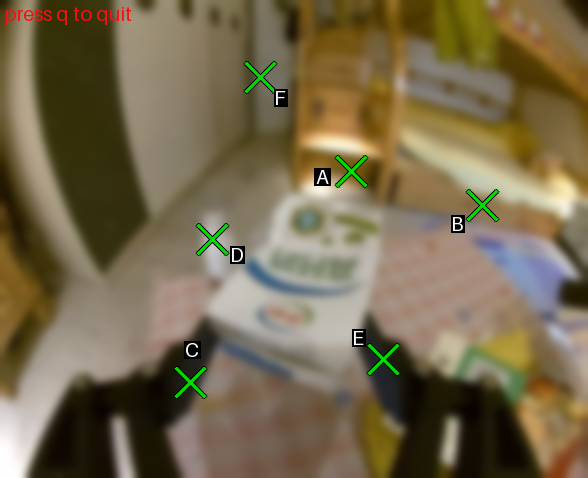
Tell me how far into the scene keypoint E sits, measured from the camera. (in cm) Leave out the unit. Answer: 7.5
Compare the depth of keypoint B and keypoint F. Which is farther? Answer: keypoint F
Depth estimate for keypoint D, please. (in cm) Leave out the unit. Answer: 18.6
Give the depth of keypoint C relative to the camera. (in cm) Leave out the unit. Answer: 7.0
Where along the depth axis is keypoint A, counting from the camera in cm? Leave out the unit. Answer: 133.0
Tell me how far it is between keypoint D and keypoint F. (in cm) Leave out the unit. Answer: 253.6
